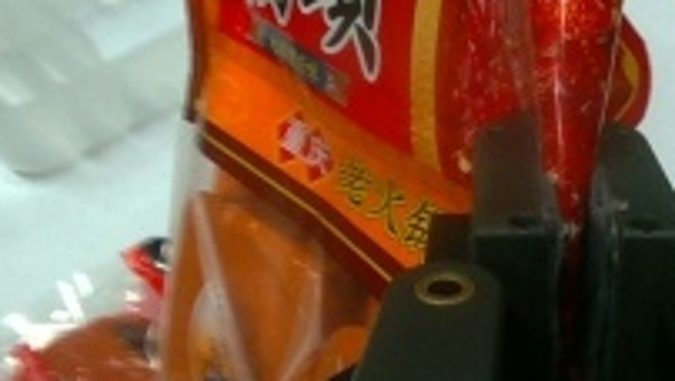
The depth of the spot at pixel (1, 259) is 37 cm.
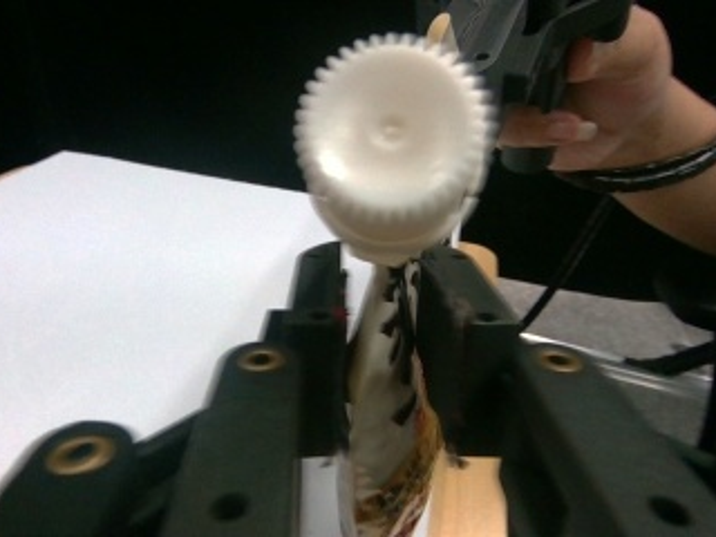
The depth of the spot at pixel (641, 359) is 136 cm.
